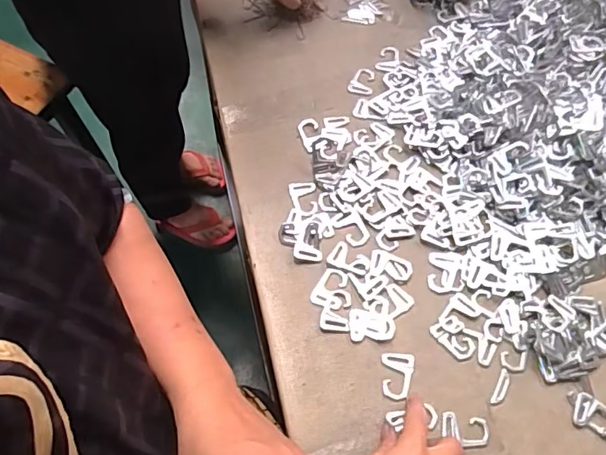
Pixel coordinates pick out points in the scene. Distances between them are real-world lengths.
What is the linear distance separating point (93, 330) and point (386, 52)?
0.54 meters

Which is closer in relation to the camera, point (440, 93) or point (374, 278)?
point (374, 278)

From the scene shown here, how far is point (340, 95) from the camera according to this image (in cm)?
63.9

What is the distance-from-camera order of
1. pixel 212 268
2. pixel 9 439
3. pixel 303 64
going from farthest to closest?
pixel 212 268 > pixel 303 64 > pixel 9 439

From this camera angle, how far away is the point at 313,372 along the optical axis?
18.67 inches

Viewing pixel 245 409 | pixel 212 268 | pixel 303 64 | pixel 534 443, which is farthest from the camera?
pixel 212 268

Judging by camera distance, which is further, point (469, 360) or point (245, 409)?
point (469, 360)

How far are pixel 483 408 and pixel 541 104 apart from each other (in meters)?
0.34

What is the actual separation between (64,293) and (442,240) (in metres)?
0.39

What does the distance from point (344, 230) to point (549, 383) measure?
0.24 meters

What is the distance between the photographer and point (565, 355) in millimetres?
482

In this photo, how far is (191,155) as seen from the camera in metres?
1.48

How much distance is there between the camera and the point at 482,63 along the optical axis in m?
0.64

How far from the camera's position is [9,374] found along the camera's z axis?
0.694 feet

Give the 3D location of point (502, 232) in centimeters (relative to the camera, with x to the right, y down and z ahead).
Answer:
(21.0, 0.5, 54.1)

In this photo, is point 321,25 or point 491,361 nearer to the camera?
point 491,361

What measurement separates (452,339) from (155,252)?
0.951ft

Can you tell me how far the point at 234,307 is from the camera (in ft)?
4.80

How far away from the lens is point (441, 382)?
1.566ft

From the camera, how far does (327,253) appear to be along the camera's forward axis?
20.92 inches

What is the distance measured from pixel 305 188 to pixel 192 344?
25.1 centimetres

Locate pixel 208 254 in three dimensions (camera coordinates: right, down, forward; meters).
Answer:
(-0.268, 0.077, 1.453)

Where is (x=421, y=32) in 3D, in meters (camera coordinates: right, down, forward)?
(0.161, -0.267, 0.699)
